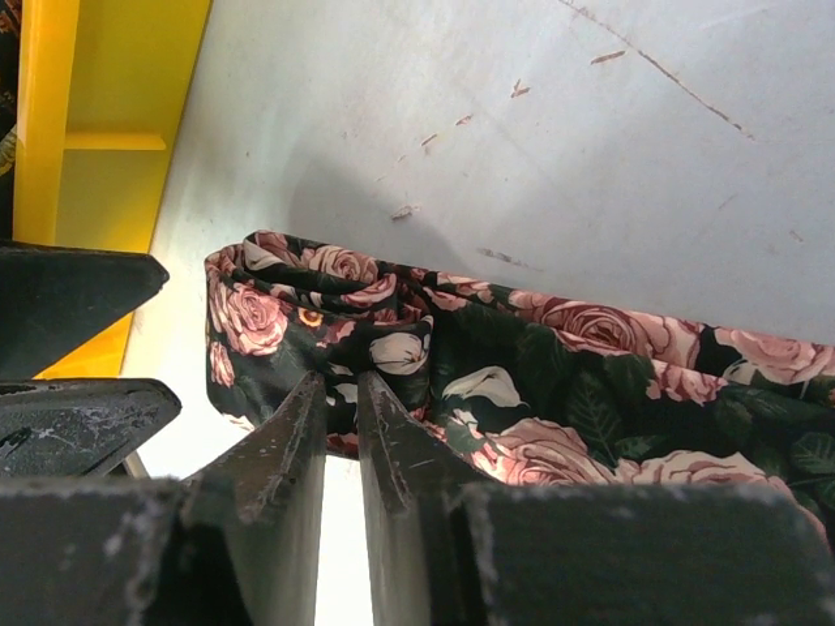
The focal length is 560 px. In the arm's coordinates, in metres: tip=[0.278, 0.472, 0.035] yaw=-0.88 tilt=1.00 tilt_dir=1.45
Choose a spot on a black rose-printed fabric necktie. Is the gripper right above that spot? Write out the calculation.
Black rose-printed fabric necktie: pixel (574, 391)
Going straight down, the gripper lands at: (340, 381)
Offset right in the picture ≈ 0.057 m
Offset up in the picture ≈ 0.008 m
Picture right, in the arm's axes = (cos(yaw), sin(yaw)) = (cos(-0.88), sin(-0.88)) = (0.637, -0.771)
Picture up, in the arm's axes = (-sin(yaw), cos(yaw)) = (0.771, 0.637)
Move = offset right × picture right + offset up × picture up = 0.057 × (0.637, -0.771) + 0.008 × (0.771, 0.637) = (0.042, -0.039) m
Goal = tip + move = (0.278, 0.472) + (0.042, -0.039) = (0.320, 0.433) m
Distance to move = √(0.042² + (-0.039)²) = 0.057 m
Lined up (within 0.02 m)? 0.057 ≥ 0.02, so no
